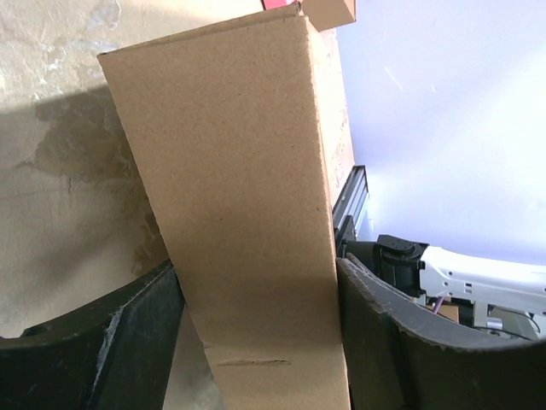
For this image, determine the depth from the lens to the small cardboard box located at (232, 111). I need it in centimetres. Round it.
10 centimeters

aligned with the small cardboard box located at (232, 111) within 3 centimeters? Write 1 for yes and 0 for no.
0

